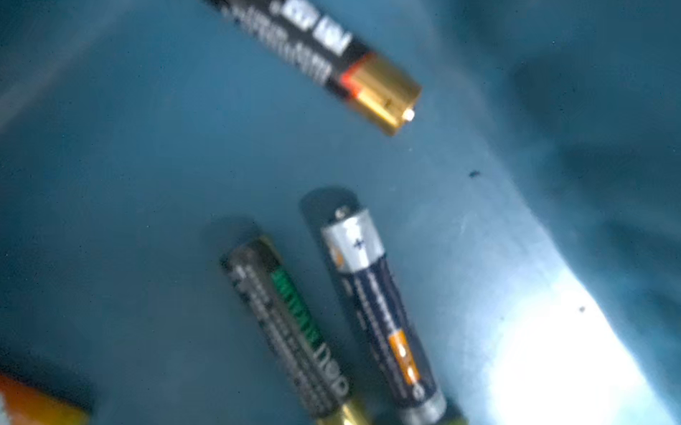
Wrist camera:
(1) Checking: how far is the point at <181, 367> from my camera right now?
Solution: 10.2 centimeters
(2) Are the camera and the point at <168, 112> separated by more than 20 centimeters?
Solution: No
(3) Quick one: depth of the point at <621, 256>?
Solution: 8.6 centimeters
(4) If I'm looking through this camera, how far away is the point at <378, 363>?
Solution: 9.4 centimeters
